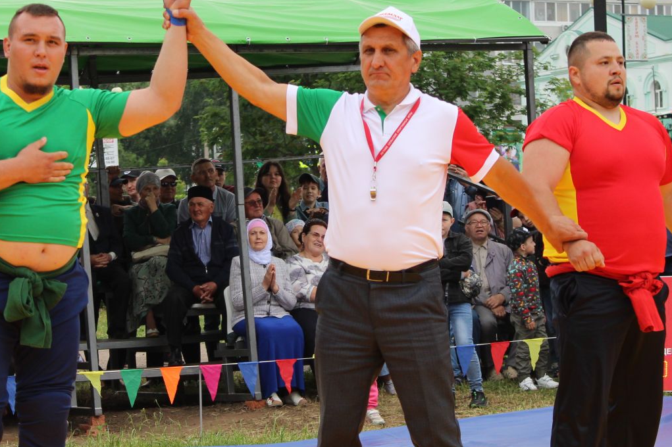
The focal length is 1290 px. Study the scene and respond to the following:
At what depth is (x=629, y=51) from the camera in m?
55.1

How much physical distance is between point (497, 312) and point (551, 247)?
6.38 m

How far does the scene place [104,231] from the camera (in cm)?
1134

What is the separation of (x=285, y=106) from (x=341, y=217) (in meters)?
0.48

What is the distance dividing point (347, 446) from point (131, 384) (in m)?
4.93

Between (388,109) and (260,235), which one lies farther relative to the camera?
(260,235)

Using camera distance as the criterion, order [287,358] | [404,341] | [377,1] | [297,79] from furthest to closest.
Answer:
[297,79] → [377,1] → [287,358] → [404,341]

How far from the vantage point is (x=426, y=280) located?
4442mm

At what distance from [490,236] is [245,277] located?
8.76 ft

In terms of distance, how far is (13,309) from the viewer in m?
4.40

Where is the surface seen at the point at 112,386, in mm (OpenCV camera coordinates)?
(-1967, 1442, 11254)

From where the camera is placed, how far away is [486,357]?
11.4m

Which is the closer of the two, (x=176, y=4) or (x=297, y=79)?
(x=176, y=4)

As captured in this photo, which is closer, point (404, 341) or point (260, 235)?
point (404, 341)

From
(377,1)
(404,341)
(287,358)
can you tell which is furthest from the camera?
(377,1)

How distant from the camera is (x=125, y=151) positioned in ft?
181

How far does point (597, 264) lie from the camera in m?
4.70

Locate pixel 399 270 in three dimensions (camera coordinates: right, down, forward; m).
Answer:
(0.21, 0.16, 4.41)

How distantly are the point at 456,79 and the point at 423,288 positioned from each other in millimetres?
17445

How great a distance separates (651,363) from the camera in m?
5.08

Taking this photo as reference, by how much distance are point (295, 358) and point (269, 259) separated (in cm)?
94

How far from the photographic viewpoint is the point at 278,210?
15.1 metres

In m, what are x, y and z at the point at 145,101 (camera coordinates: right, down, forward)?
(-0.70, -0.45, 4.70)
